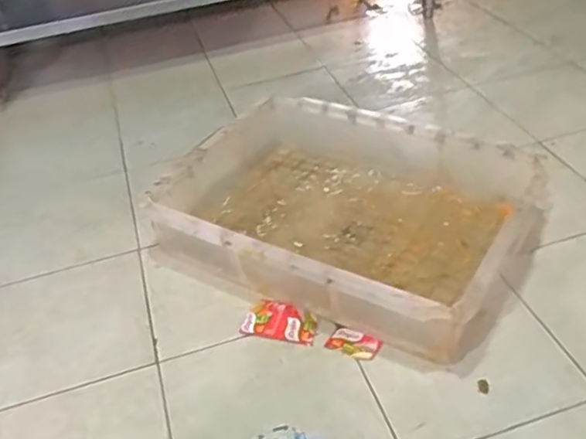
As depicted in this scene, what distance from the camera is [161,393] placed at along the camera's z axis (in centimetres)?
97.2

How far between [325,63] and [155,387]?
1.221m

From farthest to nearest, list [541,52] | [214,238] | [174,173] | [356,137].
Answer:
[541,52], [356,137], [174,173], [214,238]

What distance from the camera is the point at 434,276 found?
3.605 ft

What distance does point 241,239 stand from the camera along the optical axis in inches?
41.47

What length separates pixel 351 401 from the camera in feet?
3.011

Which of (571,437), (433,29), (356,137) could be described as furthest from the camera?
(433,29)

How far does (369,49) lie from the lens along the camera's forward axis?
1.864m

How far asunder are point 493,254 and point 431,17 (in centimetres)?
129.9

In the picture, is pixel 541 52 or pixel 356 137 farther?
pixel 541 52

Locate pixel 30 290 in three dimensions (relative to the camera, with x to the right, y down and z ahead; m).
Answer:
(-0.507, 0.137, 1.194)

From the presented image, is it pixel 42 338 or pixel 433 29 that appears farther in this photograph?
pixel 433 29

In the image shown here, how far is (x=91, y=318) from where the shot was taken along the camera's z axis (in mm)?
1108

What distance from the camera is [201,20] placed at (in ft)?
6.981

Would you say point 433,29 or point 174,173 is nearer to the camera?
point 174,173

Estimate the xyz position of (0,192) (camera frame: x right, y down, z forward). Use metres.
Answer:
(-0.679, -0.064, 1.434)

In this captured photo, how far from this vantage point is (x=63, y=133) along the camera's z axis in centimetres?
165.5

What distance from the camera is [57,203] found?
140.9 centimetres

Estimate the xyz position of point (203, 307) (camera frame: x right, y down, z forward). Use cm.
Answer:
(-15.8, 15.5, 109.1)

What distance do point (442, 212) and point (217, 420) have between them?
1.970 ft

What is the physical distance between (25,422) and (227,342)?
331 mm

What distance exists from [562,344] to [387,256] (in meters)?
0.332

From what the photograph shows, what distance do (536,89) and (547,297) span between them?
30.51 inches
